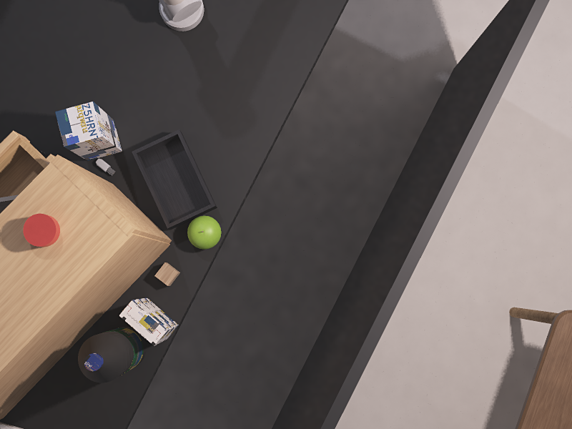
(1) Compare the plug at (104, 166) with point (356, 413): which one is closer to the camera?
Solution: The plug at (104, 166).
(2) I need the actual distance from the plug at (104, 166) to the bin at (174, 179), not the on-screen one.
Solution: About 15 cm.
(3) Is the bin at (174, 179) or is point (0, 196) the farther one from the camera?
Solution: The bin at (174, 179).
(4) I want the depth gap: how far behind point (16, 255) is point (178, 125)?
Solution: About 47 cm.
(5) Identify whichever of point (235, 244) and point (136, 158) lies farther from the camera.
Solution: Point (235, 244).
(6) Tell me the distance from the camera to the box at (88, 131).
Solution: About 168 cm.
